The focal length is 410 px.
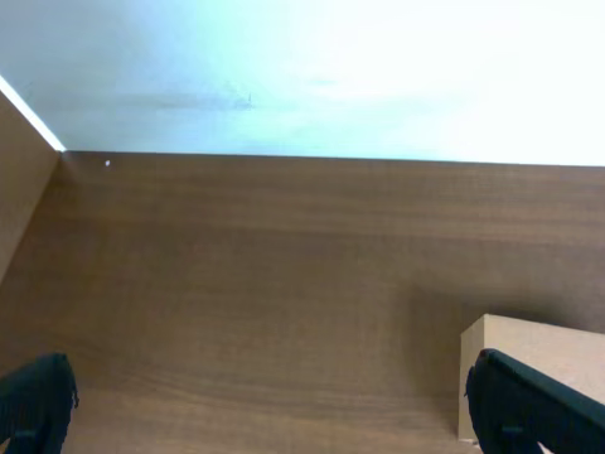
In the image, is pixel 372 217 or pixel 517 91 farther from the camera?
pixel 372 217

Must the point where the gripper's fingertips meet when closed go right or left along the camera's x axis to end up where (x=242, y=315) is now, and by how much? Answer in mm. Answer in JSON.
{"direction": "left", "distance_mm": 83}

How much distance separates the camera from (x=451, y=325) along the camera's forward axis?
22.83 inches

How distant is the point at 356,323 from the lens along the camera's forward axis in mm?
590

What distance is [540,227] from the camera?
0.646 meters

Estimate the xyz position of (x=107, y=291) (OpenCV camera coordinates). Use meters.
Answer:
(-0.314, 0.105, 0.640)

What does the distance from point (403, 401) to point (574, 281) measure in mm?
302

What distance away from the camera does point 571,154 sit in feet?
2.227

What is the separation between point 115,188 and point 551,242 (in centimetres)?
73.7

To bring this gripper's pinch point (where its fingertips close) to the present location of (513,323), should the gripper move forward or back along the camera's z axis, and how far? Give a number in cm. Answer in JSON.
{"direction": "forward", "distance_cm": 38.3}

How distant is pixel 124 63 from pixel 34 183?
321 millimetres

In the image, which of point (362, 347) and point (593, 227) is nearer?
point (362, 347)

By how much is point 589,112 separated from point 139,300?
720 millimetres

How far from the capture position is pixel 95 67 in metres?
0.606

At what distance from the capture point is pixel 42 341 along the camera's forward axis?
605 mm

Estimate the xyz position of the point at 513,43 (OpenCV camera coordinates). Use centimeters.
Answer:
(25.9, -22.5, 51.4)

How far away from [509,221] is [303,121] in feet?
1.186

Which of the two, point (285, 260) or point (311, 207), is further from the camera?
point (311, 207)

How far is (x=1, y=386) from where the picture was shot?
0.070m

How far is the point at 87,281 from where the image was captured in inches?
25.65

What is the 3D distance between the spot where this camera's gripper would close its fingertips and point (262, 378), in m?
0.499

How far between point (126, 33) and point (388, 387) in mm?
596

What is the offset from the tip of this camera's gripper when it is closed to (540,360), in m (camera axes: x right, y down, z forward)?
(0.263, 0.110, 0.359)

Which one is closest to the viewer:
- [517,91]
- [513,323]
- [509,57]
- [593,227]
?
[513,323]

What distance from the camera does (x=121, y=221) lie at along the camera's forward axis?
70.5 cm

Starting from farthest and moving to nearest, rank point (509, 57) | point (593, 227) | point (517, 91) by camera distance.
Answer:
point (593, 227) → point (517, 91) → point (509, 57)

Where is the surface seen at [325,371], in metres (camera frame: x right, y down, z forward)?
(0.031, 0.197, 0.560)
